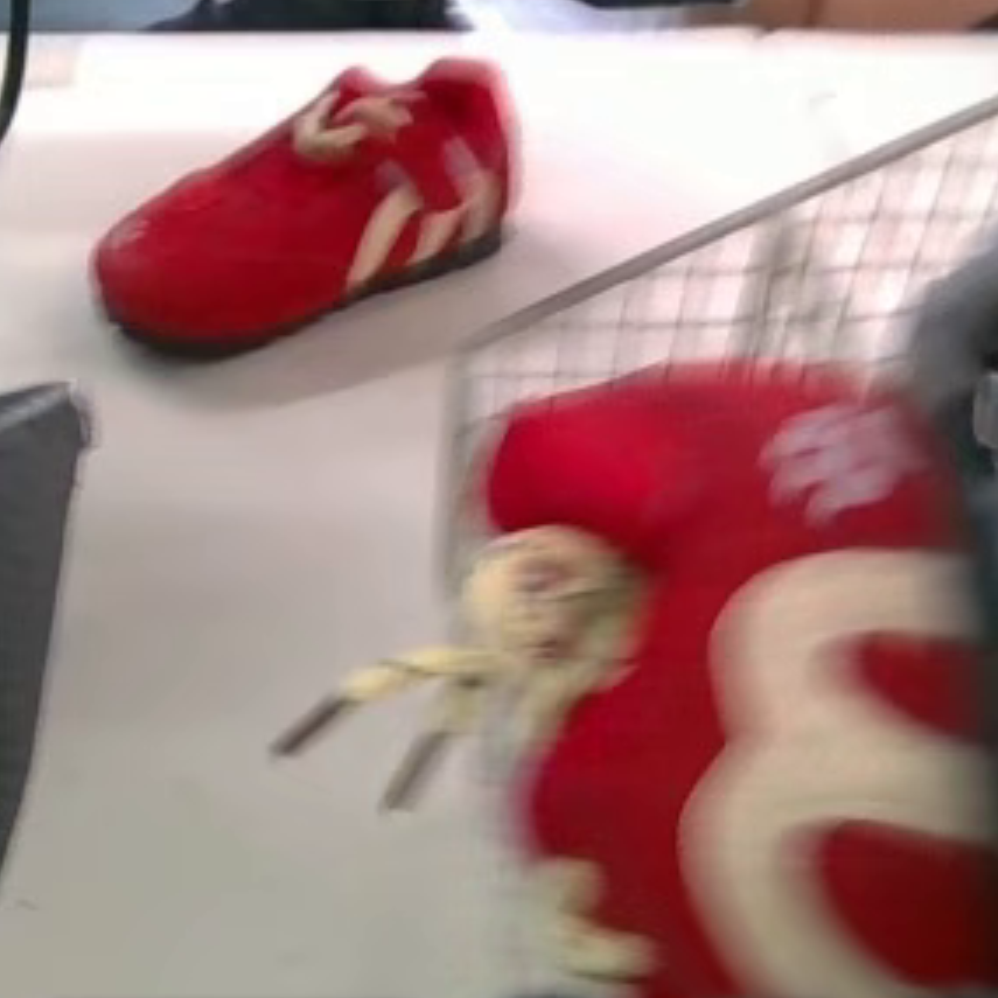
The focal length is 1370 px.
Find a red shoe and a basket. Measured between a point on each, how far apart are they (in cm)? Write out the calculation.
Red shoe: pixel (379, 194), depth: about 46.6 cm
Basket: pixel (814, 274), depth: about 28.7 cm
Difference in the image plane: about 10.7 cm
Depth difference = 46.6 - 28.7 = 17.9 cm
Total distance = sqrt(difference in the image plane^2 + depth difference^2) = sqrt(10.7^2 + 17.9^2) = 20.9 cm
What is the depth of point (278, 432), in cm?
43.9
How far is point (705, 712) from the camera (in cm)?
17.5
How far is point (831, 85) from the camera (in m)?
0.683
